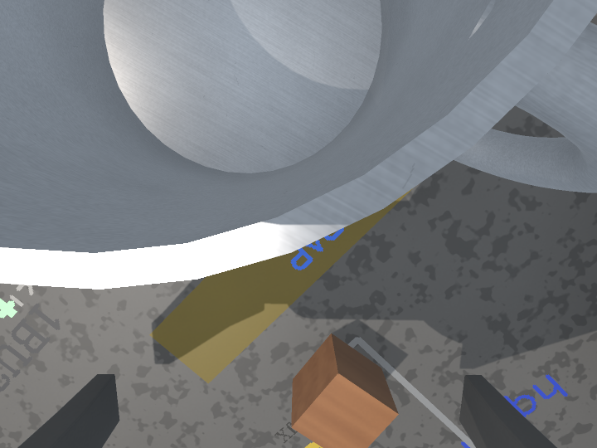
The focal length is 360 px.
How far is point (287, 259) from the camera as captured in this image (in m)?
0.127

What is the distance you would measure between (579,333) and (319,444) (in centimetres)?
10.3

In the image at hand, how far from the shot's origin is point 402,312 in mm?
131

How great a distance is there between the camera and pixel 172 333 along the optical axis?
13.3 cm

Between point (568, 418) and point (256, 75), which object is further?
point (568, 418)

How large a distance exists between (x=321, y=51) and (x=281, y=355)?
10.6cm

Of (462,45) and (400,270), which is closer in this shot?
(462,45)

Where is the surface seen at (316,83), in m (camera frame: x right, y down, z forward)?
(0.006, -0.043, 0.111)

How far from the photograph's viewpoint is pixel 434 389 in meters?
0.137

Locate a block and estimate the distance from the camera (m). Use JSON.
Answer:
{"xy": [341, 397], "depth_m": 0.111}

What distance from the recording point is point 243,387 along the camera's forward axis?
0.450 ft

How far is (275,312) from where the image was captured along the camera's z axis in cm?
13.1

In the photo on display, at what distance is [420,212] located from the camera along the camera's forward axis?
12.3 centimetres

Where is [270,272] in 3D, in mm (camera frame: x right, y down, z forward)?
(-10, 17, 128)

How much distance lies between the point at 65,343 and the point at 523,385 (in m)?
0.174

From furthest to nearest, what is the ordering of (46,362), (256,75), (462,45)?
(46,362)
(256,75)
(462,45)

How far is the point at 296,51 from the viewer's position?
4.28 inches

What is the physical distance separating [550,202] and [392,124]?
11.0 cm
